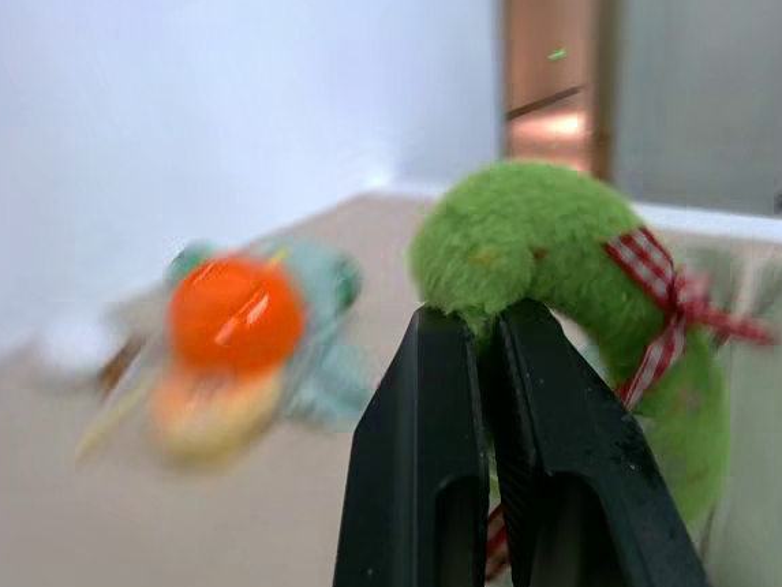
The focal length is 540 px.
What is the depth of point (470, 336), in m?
0.077
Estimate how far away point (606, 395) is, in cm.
6.8
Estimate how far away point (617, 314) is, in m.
0.099
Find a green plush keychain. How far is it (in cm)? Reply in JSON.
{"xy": [535, 231], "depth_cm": 9.2}
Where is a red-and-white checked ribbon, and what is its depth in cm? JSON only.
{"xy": [680, 292], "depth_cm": 9.6}
